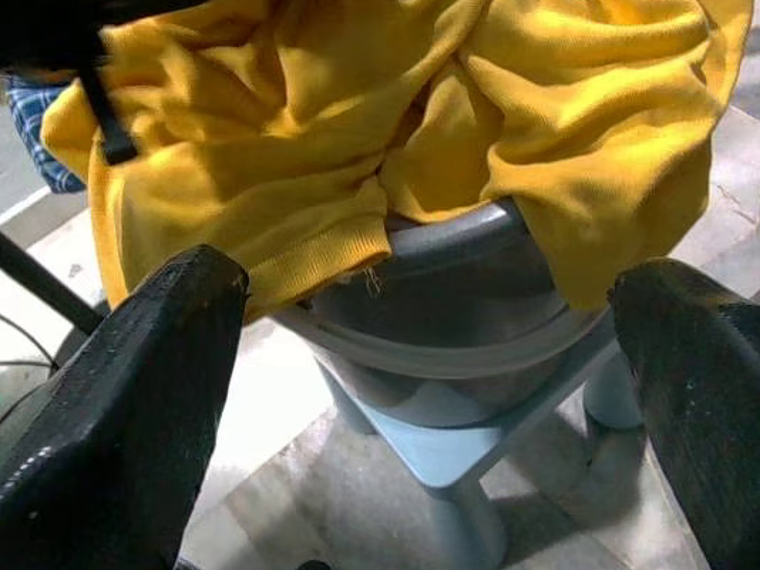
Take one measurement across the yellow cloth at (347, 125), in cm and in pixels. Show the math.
Actual span ≈ 27.8 cm
Edges: (44, 125), (713, 125)
Span in the image = 713 - 44 = 669 px
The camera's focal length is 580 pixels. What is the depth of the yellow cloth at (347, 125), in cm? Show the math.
Depth = focal length * actual span / span in the image = 580 * 27.8 / 669 = 24.1 cm
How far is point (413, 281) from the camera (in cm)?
23.7
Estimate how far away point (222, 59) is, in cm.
24.0
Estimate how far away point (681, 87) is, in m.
0.23
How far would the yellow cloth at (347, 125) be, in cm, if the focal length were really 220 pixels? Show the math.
Depth = focal length * actual span / span in the image = 220 * 27.8 / 669 = 9.1 cm
